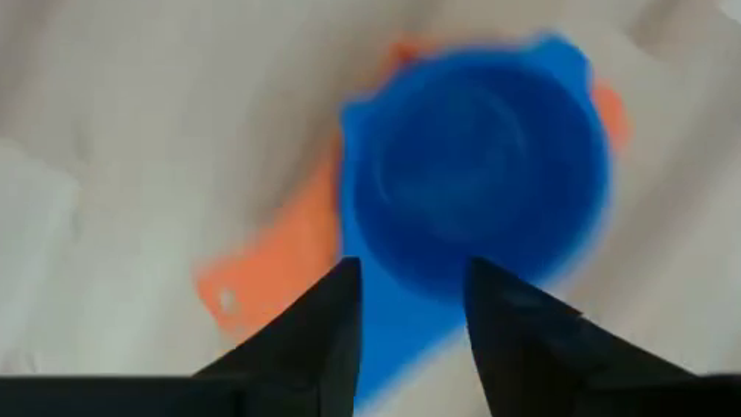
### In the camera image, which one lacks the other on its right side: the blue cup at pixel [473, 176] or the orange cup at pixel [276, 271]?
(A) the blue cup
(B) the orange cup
A

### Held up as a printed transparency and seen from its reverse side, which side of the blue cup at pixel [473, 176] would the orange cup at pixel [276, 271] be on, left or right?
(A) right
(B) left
A

